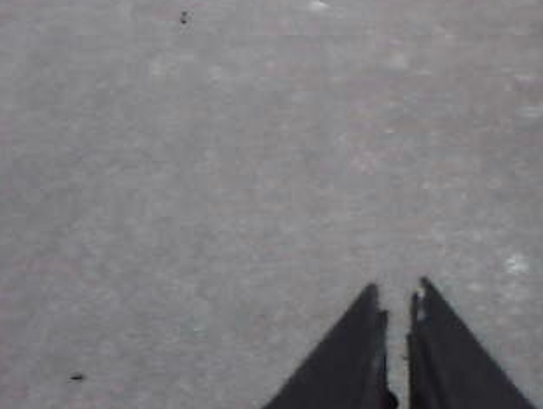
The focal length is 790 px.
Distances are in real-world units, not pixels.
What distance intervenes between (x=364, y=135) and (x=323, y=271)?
0.088 metres

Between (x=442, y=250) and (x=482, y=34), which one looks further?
(x=482, y=34)

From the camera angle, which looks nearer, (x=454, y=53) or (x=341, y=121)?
(x=341, y=121)

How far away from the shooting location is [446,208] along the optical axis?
314 millimetres

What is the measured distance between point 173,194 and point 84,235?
3.7 centimetres

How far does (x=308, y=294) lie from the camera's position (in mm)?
285

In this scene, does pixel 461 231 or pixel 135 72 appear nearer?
pixel 461 231

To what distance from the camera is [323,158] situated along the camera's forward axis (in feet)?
1.137

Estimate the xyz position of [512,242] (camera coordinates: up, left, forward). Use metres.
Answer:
(-0.015, -0.091, 0.296)

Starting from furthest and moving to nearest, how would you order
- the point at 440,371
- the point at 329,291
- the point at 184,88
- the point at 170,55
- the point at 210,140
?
the point at 170,55, the point at 184,88, the point at 210,140, the point at 329,291, the point at 440,371

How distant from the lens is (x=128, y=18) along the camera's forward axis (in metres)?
0.461

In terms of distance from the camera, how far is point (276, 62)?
41.4 centimetres

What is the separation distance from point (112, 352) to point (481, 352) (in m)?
0.190

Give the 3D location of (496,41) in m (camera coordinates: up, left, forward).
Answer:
(0.090, -0.123, 0.421)

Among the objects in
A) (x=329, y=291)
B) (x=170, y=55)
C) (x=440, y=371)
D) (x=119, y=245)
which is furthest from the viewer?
(x=170, y=55)

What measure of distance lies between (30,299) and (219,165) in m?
0.093

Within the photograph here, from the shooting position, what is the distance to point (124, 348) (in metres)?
0.273

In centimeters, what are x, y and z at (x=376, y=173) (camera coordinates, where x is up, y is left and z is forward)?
(1.3, -4.4, 33.5)

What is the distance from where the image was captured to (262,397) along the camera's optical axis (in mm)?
254

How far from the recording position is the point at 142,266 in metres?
0.303

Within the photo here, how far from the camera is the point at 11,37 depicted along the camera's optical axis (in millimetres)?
450

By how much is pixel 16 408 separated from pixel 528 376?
0.509 feet

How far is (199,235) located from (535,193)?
0.136 meters
